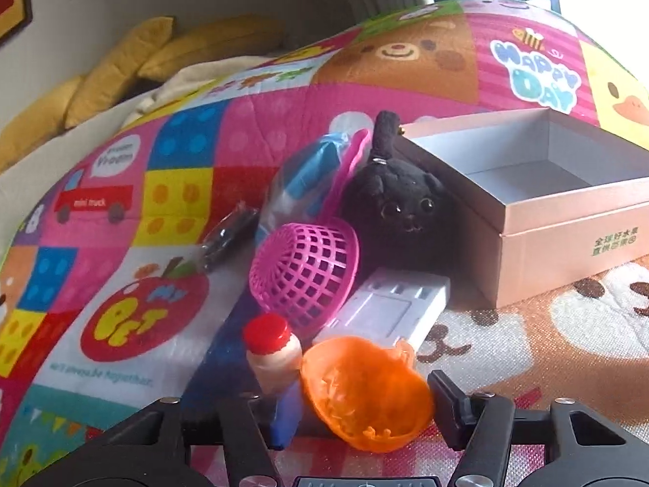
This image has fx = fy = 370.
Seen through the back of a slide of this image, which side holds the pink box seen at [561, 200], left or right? Left.
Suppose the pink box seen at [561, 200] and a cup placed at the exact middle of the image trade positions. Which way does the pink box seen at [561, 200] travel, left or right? Left.
